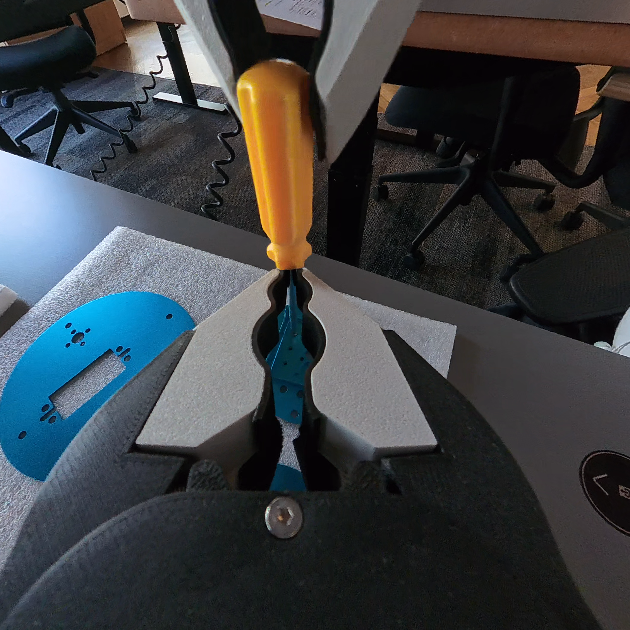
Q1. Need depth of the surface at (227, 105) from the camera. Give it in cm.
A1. 152.2 cm.

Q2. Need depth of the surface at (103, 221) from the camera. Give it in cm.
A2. 26.7 cm.

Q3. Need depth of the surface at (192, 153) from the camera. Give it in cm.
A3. 156.8 cm.

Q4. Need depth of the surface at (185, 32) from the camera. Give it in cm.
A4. 246.4 cm.

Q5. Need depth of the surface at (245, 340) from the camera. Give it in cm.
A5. 9.1 cm.

